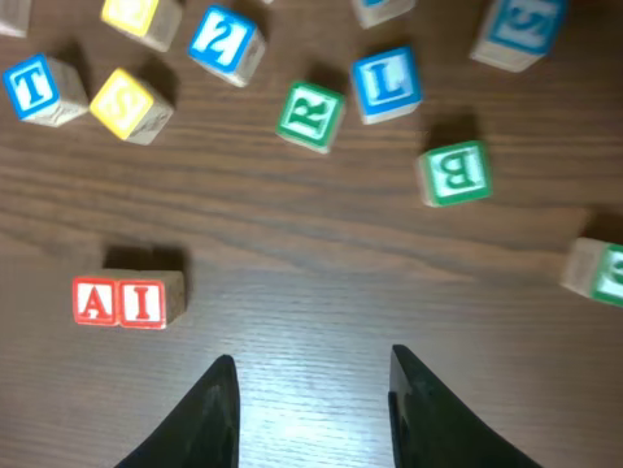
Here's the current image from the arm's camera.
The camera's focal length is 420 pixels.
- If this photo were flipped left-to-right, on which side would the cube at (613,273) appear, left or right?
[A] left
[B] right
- A
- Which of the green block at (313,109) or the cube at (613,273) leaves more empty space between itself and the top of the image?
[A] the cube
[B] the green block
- A
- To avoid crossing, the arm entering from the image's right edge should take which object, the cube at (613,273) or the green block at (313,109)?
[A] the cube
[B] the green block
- A
